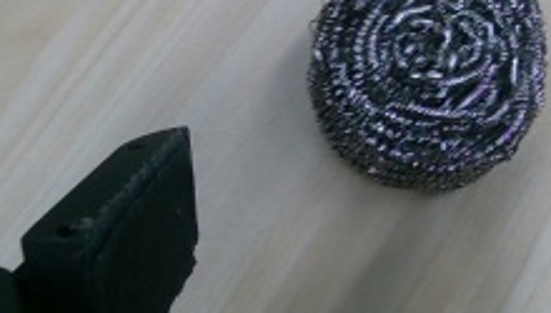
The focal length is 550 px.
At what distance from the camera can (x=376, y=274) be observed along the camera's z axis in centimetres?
14.7

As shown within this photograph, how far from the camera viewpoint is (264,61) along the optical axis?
0.541 feet

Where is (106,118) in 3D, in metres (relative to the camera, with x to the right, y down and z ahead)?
(-0.049, -0.011, 0.167)

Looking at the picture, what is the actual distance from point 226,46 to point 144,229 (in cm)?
9.7

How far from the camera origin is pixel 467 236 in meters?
0.146

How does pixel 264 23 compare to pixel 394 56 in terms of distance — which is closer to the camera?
pixel 394 56

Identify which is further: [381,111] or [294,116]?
[294,116]

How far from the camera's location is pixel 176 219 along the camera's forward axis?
0.304ft

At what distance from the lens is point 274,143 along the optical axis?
15.9 cm

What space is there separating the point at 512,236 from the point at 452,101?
0.054 m

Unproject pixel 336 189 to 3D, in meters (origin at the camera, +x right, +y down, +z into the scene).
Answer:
(0.018, 0.009, 0.154)

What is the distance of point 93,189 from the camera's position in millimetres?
80

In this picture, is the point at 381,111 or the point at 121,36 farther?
the point at 121,36

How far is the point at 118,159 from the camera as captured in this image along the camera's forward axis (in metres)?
0.088

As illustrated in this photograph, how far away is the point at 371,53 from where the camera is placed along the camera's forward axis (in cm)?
12.0

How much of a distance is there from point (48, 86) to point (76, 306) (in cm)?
11.7

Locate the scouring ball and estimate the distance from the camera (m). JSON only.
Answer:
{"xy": [427, 71], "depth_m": 0.115}

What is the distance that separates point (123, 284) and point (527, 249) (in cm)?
11.2
